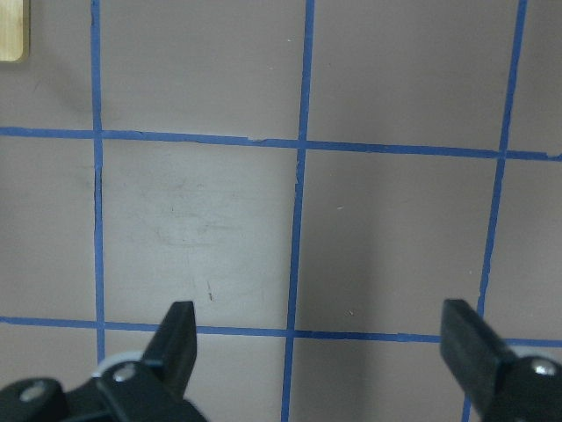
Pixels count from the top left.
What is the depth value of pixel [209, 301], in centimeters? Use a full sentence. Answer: Pixel [209, 301] sits 51.2 centimeters from the camera.
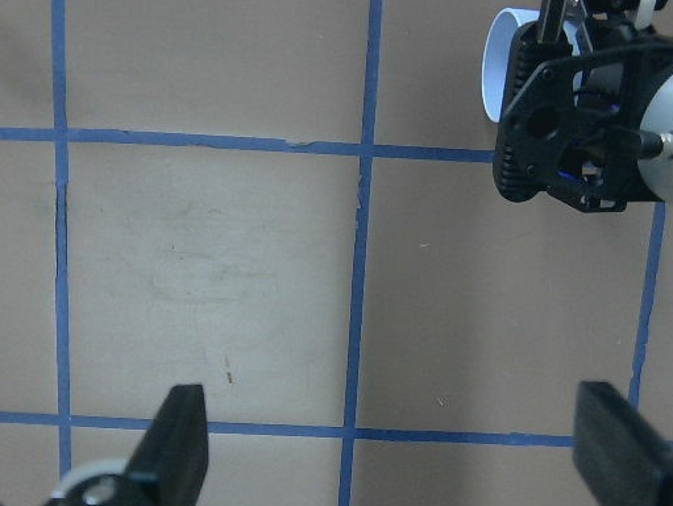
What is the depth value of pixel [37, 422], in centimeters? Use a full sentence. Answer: Pixel [37, 422] sits 52.1 centimeters from the camera.
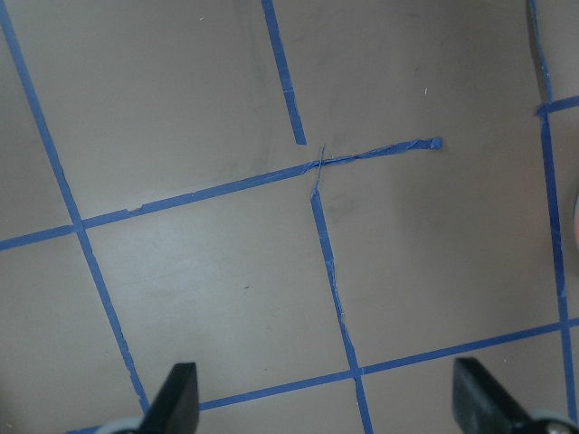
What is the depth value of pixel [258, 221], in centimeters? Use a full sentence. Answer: Pixel [258, 221] sits 43.4 centimeters from the camera.
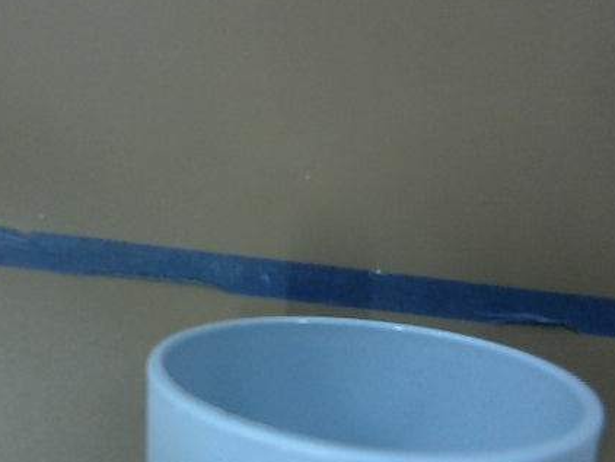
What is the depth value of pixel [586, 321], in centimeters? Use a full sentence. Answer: Pixel [586, 321] sits 17.6 centimeters from the camera.
